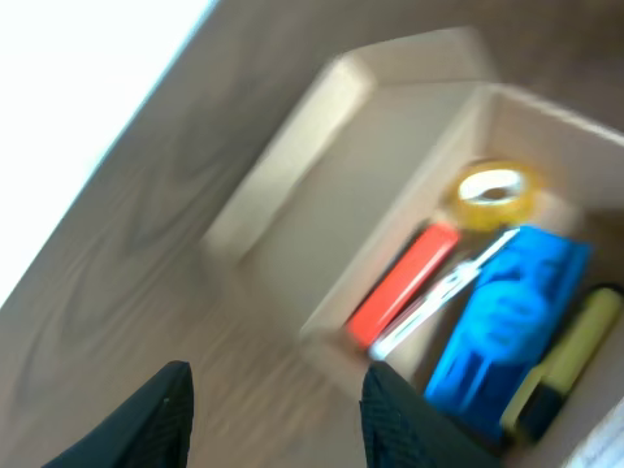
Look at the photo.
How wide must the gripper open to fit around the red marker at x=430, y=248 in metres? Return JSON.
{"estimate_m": 0.02}
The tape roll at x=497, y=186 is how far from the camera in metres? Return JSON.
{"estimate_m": 0.30}
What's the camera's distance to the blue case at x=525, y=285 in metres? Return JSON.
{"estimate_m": 0.29}
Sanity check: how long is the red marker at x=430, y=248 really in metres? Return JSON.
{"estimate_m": 0.10}
